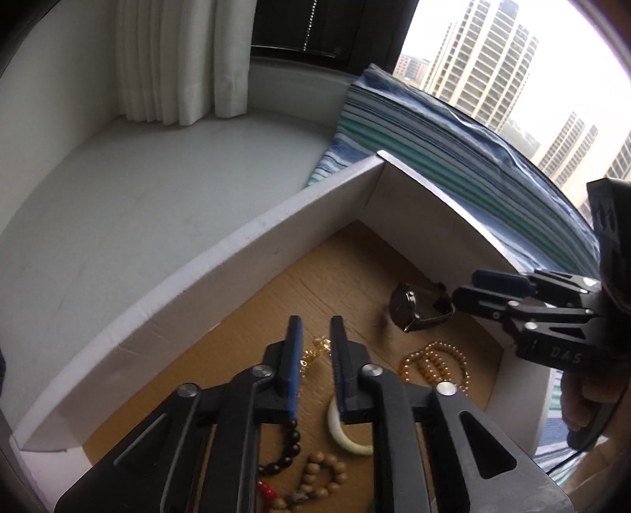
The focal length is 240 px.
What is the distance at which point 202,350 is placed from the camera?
0.190 m

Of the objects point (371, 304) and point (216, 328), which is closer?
point (216, 328)

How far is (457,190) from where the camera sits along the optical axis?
0.422 m

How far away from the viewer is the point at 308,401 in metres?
0.185

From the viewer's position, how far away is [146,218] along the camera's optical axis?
262 millimetres

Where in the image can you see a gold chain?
[316, 353]

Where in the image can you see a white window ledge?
(118, 205)

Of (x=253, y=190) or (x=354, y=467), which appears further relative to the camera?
(x=253, y=190)

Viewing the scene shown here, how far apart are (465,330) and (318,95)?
1.570ft

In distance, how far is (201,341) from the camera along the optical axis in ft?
0.634

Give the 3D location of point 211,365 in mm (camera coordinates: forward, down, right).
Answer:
(184, 90, -88)

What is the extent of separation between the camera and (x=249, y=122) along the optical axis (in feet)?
1.396

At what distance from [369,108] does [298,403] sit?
0.469m

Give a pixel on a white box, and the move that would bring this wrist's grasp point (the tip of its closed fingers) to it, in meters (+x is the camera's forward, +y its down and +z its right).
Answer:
(252, 245), offset (0.025, -0.045, -0.039)

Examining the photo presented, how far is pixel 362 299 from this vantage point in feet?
0.819

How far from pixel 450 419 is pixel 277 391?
55 mm

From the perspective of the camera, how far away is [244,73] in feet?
1.192

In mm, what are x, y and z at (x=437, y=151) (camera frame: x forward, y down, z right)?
(391, -212, 240)

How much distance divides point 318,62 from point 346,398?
611mm

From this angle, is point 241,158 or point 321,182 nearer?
point 321,182
